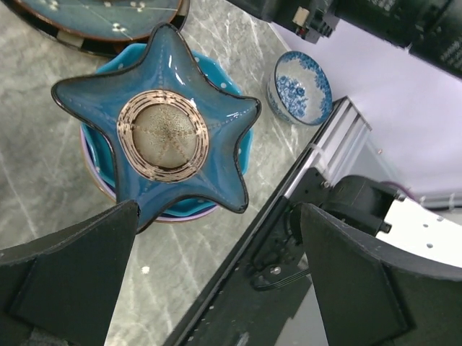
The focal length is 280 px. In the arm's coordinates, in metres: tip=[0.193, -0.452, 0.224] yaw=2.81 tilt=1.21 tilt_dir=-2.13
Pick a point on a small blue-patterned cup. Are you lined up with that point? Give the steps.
Small blue-patterned cup: pixel (299, 94)
Where the gripper would land if lowered straight down: (148, 225)
Offset right in the image ≈ 0.244 m
Offset up in the image ≈ 0.236 m
Image right, in the arm's axes = (cos(yaw), sin(yaw)) = (cos(2.81), sin(2.81)) = (-0.946, 0.326)
Image up, in the arm's axes = (-sin(yaw), cos(yaw)) = (-0.326, -0.946)
Move = offset right · image right + offset up · image up = 0.244 · (-0.946, 0.326) + 0.236 · (-0.326, -0.946) = (-0.308, -0.144) m
Target = tip + move = (0.193, -0.452) + (-0.308, -0.144) = (-0.115, -0.596) m
Distance to move = √((-0.308)² + (-0.144)²) = 0.340 m
Lined up (within 0.02 m)? 0.340 ≥ 0.02, so no
